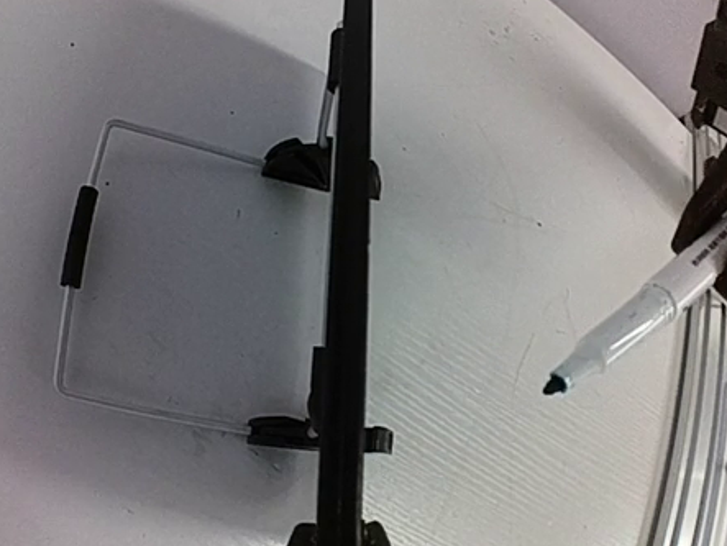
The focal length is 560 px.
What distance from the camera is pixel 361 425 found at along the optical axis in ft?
0.24

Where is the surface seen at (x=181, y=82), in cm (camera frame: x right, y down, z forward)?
(-11.5, -12.0, 32.7)

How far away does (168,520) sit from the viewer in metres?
0.24

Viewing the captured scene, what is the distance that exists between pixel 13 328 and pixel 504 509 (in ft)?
0.96

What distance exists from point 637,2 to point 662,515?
0.56 metres

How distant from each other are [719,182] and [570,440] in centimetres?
28.8

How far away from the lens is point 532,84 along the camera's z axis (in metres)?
0.49

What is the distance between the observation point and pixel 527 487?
12.89 inches

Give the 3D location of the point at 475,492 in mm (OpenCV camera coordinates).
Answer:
(67, 130, 310)

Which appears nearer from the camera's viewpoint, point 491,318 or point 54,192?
point 54,192

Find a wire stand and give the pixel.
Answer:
(79, 243)

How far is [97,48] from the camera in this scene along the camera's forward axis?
31.0cm

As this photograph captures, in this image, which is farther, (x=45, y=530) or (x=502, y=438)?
(x=502, y=438)

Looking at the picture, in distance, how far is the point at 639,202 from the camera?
49.8 cm

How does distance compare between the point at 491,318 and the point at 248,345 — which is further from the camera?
the point at 491,318

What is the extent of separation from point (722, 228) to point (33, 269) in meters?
0.28

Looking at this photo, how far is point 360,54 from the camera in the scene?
0.10 metres

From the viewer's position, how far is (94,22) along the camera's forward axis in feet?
1.03
